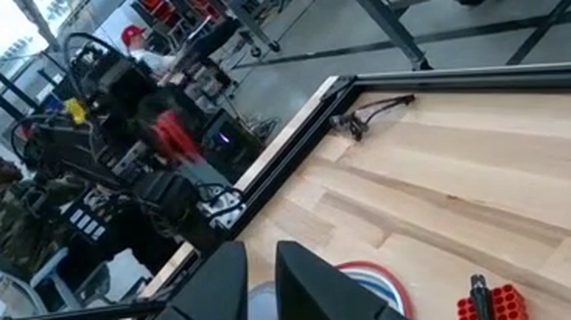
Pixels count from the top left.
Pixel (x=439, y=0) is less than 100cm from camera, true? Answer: no
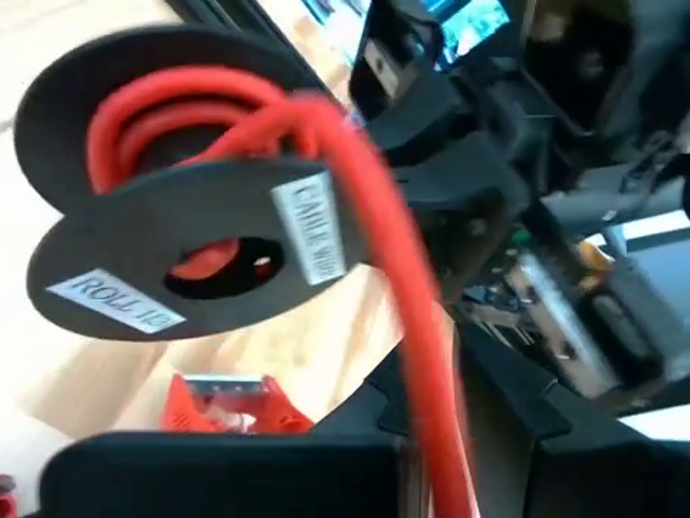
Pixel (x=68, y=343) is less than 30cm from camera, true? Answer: yes
